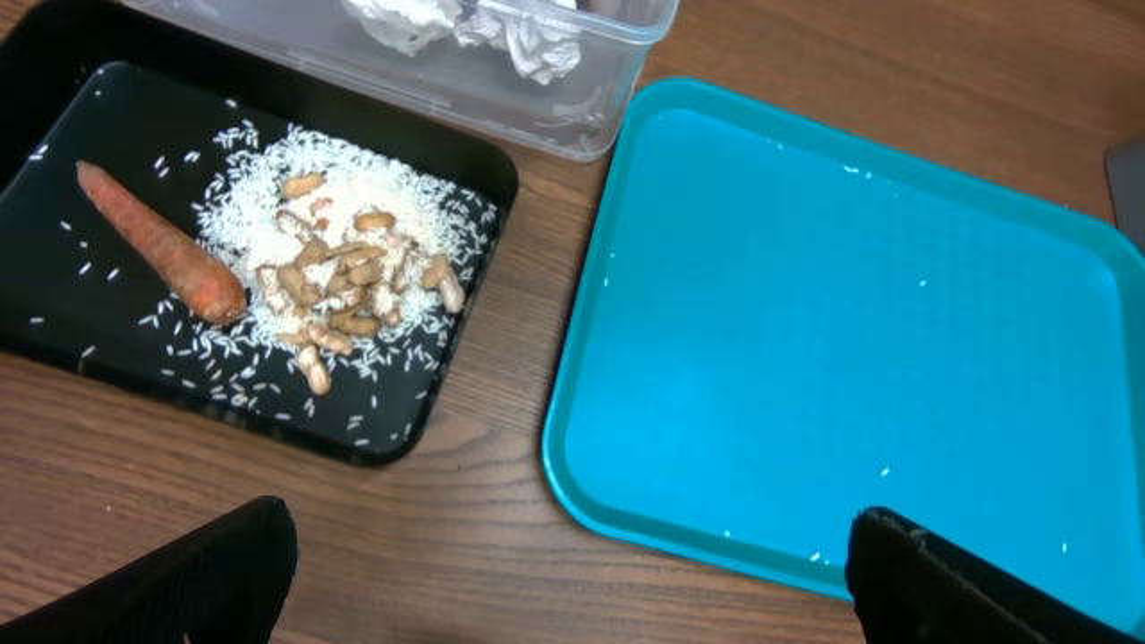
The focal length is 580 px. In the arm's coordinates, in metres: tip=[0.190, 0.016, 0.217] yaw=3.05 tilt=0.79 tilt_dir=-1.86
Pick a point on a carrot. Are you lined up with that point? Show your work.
Carrot: pixel (197, 276)
Going straight down, the gripper lands at: (486, 514)
Gap right in the picture ≈ -0.148 m
Gap up in the picture ≈ 0.109 m
Picture right, in the arm's axes = (cos(yaw), sin(yaw)) = (cos(3.05), sin(3.05)) = (-0.996, 0.091)
Picture up, in the arm's axes = (-sin(yaw), cos(yaw)) = (-0.091, -0.996)
Move = gap right × picture right + gap up × picture up = -0.148 × (-0.996, 0.091) + 0.109 × (-0.091, -0.996) = (0.137, -0.122) m
Target = tip + move = (0.190, 0.016) + (0.137, -0.122) = (0.327, -0.106) m
Length of the move = √(0.137² + (-0.122)²) = 0.183 m
Lined up (within 0.02 m)? 0.183 ≥ 0.02, so no
